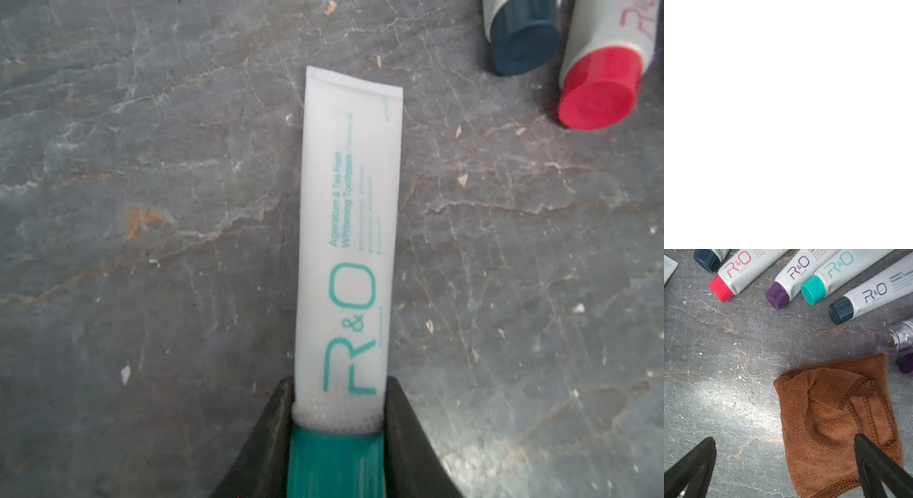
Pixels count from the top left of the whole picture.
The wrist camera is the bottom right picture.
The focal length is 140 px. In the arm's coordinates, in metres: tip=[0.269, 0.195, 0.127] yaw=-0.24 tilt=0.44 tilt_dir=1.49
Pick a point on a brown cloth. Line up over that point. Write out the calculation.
Brown cloth: at (831, 412)
Where the gripper would land: (789, 413)
Offset right in the picture ≈ 0.050 m
Offset up in the picture ≈ 0.002 m
Picture right, in the arm's axes = (cos(yaw), sin(yaw)) = (cos(-0.24), sin(-0.24)) = (0.971, -0.238)
Picture up, in the arm's axes = (-sin(yaw), cos(yaw)) = (0.238, 0.971)
Move = offset right × picture right + offset up × picture up = 0.050 × (0.971, -0.238) + 0.002 × (0.238, 0.971) = (0.049, -0.010) m
New position = tip + move = (0.269, 0.195) + (0.049, -0.010) = (0.318, 0.185) m
Distance to move = √(0.049² + (-0.010)²) = 0.050 m
Lined up to begin with (within 0.02 m)? 0.050 ≥ 0.02, so no
